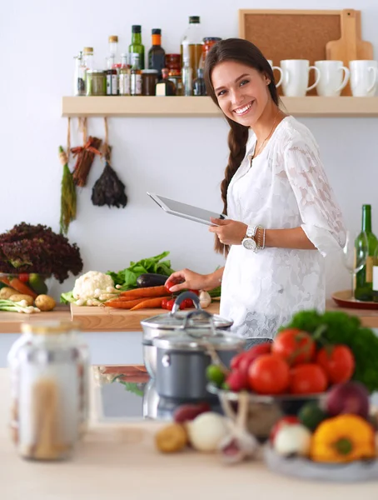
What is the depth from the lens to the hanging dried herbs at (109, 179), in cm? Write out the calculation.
Edges: (105, 144), (100, 206)
True size across the line of sight: about 26.7 cm
Size in pixels = sqrt((105 - 100)^2 + (206 - 144)^2) = 62 px
Focal length: about 790 px
Depth = focal length * true size / size in pixels = 790 * 26.7 / 62 = 340.2 cm
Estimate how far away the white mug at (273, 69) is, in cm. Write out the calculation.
Edges: (268, 59), (277, 88)
True size across the line of sight: about 12.5 cm
Size in pixels = sqrt((277 - 268)^2 + (88 - 59)^2) = 30 px
Depth = focal length * true size / size in pixels = 790 * 12.5 / 30 = 329.2 cm
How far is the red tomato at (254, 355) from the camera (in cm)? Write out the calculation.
Edges: (240, 370), (270, 341)
True size across the line of sight: about 6.1 cm
Size in pixels = sqrt((270 - 240)^2 + (370 - 341)^2) = 42 px
Depth = focal length * true size / size in pixels = 790 * 6.1 / 42 = 114.7 cm
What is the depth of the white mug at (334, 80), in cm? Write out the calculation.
Edges: (331, 60), (331, 96)
True size across the line of sight: about 15.4 cm
Size in pixels = 96 - 60 = 36 px
Depth = focal length * true size / size in pixels = 790 * 15.4 / 36 = 337.9 cm
